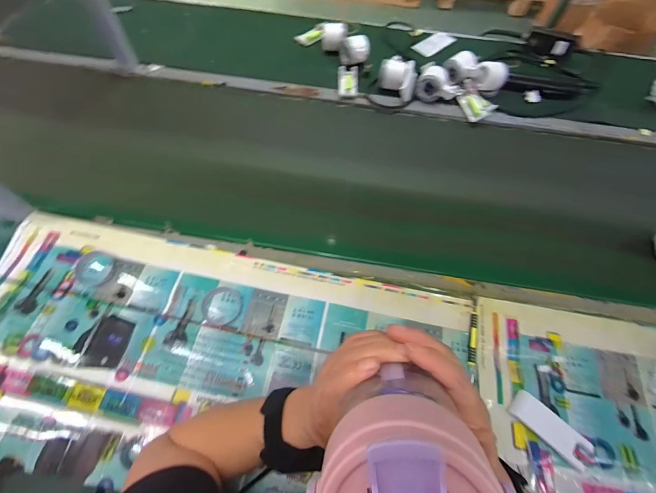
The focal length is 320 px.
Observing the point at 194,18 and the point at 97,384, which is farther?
the point at 194,18

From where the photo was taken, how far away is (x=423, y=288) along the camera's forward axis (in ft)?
1.706

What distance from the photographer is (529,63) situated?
83.3cm

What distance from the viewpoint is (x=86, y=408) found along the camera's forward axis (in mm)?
424

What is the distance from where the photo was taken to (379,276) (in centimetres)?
52.5

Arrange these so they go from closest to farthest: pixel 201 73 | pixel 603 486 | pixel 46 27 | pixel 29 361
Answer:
pixel 603 486 < pixel 29 361 < pixel 201 73 < pixel 46 27

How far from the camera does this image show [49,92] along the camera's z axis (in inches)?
33.75

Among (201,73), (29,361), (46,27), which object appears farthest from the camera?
(46,27)

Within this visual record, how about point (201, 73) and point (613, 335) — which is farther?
point (201, 73)

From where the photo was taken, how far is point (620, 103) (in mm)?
776

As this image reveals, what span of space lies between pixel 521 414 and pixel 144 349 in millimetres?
537

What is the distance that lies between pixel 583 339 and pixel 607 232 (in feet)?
2.159

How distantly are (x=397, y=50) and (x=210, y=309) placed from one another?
2.647 feet

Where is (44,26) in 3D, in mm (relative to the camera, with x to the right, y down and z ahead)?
(-772, -597, 868)

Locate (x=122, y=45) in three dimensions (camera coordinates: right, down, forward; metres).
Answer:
(-0.463, -0.454, 0.721)

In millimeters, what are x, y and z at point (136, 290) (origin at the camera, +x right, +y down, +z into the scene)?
(-305, 70, 510)

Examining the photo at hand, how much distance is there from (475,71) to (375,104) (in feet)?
0.783

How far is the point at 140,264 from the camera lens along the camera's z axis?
526 mm

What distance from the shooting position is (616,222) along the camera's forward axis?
0.915m

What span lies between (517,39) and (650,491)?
0.983m

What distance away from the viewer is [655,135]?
0.692 m

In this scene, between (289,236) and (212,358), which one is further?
(289,236)

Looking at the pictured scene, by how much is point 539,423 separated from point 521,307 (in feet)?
0.540
